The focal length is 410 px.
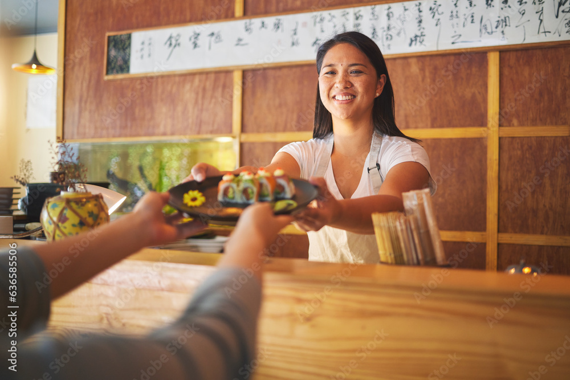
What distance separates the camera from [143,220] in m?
0.84

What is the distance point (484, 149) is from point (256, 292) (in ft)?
8.30

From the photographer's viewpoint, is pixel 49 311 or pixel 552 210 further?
pixel 552 210

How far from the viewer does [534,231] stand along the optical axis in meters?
2.57

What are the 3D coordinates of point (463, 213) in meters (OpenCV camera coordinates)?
(1.17, 0.15, 2.70)

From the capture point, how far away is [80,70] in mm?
3736

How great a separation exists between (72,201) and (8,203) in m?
1.42

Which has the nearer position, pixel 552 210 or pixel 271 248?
pixel 552 210

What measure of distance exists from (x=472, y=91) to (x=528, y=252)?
3.57 ft

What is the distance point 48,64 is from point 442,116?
5487 millimetres

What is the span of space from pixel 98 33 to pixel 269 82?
5.76 feet

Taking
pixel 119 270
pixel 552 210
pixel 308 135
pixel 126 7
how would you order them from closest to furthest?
1. pixel 119 270
2. pixel 552 210
3. pixel 308 135
4. pixel 126 7

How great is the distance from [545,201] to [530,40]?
3.27ft

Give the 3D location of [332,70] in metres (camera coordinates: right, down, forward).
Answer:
(0.19, -0.47, 1.61)

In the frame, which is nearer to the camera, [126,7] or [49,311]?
[49,311]

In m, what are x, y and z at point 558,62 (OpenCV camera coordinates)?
(1.68, -0.78, 2.52)

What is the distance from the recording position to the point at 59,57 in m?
3.79

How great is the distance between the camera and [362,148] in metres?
1.65

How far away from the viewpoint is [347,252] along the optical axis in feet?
5.22

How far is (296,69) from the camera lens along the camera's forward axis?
3061mm

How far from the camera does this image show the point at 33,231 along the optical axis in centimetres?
136

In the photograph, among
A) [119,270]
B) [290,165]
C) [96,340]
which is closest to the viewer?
[96,340]

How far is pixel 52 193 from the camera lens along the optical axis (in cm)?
218
